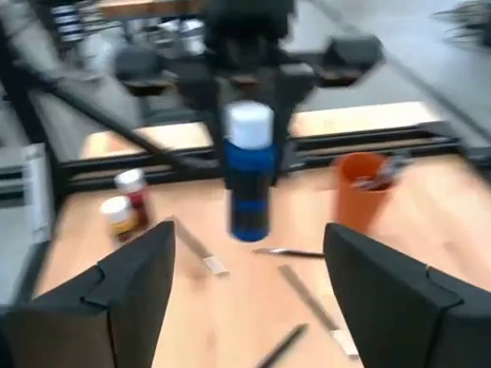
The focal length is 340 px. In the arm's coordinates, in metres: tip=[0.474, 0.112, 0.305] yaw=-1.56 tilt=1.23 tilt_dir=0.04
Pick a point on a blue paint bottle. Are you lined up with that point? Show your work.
Blue paint bottle: pixel (249, 192)
Going straight down, the gripper lands: below the picture
Error right in the picture ≈ 0.001 m
Error up in the picture ≈ 0.103 m
Picture right, in the arm's axes = (cos(yaw), sin(yaw)) = (cos(-1.56), sin(-1.56)) = (0.011, -1.000)
Picture up, in the arm's axes = (-sin(yaw), cos(yaw)) = (1.000, 0.011)
Move = error right · picture right + error up · picture up = 0.001 · (0.011, -1.000) + 0.103 · (1.000, 0.011) = (0.103, 0.000) m
New position = tip + move = (0.474, 0.112) + (0.103, 0.000) = (0.577, 0.112) m
Length of the move = √(0.103² + 0.000²) = 0.103 m
Lined up (within 0.02 m)? 0.103 ≥ 0.02, so no
